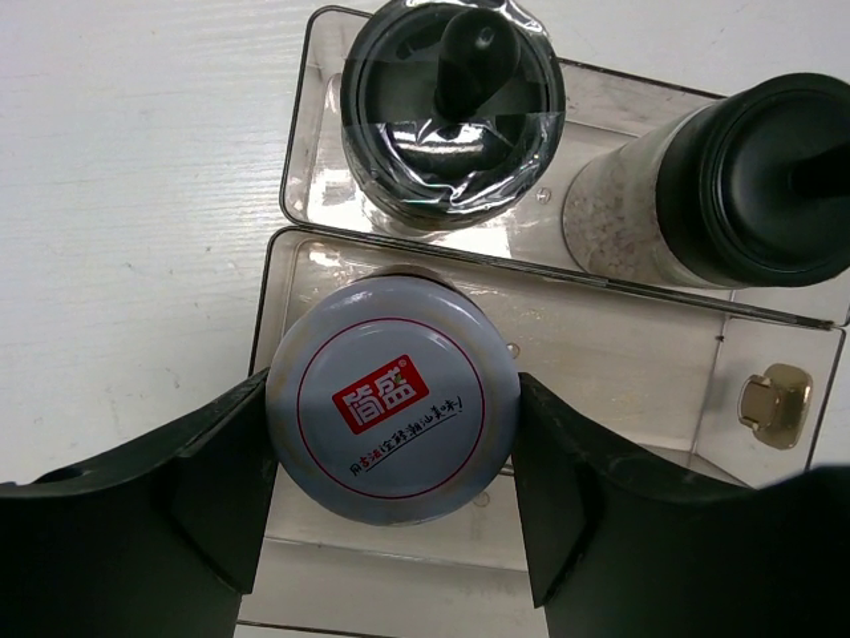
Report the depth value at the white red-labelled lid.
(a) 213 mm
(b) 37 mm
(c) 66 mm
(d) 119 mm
(d) 119 mm
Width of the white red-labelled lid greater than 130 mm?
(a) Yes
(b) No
(b) No
